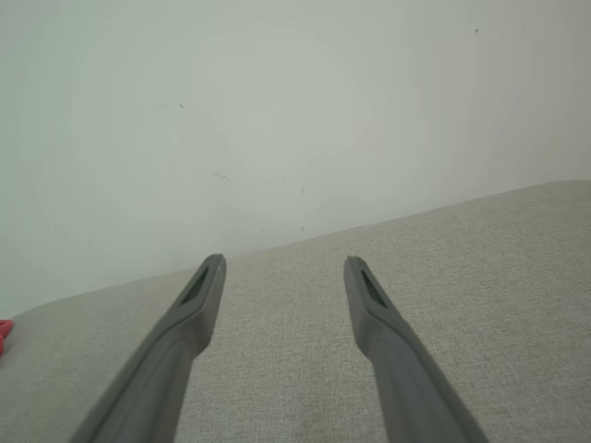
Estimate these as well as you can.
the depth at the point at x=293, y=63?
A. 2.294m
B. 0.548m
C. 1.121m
B. 0.548m
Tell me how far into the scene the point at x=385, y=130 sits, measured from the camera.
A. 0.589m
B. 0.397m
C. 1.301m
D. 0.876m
A. 0.589m
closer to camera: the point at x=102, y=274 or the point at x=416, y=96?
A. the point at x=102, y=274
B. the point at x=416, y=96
B. the point at x=416, y=96
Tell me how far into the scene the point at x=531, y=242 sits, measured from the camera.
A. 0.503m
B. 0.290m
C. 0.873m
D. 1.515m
B. 0.290m
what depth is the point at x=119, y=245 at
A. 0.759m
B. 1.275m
A. 0.759m
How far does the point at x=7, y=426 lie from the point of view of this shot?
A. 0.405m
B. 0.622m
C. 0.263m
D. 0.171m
C. 0.263m
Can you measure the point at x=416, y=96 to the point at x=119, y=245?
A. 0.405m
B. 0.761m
B. 0.761m
